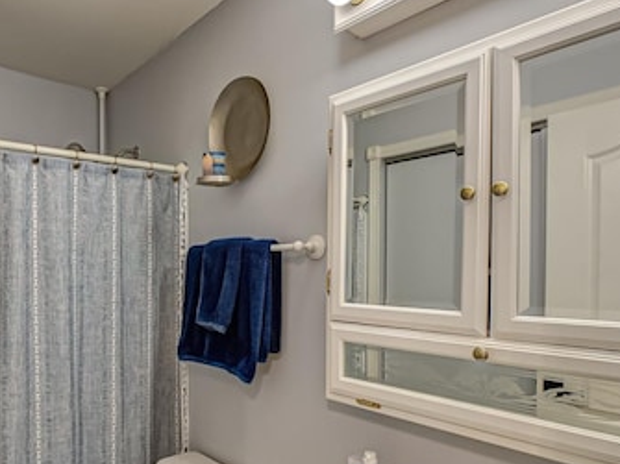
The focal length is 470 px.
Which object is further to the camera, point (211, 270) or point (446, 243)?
point (211, 270)

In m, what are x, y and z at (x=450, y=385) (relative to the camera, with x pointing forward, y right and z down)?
(1.05, 0.28, 0.33)

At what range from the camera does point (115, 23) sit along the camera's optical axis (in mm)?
1766

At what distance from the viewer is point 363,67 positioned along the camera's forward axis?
1296 mm

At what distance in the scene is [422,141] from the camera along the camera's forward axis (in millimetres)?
1145

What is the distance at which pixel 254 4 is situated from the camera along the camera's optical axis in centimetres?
160

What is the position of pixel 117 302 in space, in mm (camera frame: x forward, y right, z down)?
(1549, -690, 249)

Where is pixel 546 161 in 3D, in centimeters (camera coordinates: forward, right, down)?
(98, 40, -12)

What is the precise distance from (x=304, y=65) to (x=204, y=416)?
1.24 metres

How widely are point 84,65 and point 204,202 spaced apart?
98cm

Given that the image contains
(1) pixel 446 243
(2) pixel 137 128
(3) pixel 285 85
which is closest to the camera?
(1) pixel 446 243

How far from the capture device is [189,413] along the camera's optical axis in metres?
1.71

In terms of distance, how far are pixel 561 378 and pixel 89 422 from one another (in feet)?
4.43

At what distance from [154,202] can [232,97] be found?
47 centimetres

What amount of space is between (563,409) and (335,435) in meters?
0.55

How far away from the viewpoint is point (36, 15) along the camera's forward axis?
5.46 feet

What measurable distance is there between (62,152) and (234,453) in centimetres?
118

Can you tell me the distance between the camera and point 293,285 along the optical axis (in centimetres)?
140

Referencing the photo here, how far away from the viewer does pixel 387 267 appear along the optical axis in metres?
1.17

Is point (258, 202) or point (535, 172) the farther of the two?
point (258, 202)

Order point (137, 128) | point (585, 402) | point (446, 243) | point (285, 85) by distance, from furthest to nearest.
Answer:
point (137, 128) → point (285, 85) → point (446, 243) → point (585, 402)

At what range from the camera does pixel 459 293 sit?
1034mm

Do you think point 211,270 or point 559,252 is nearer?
point 559,252
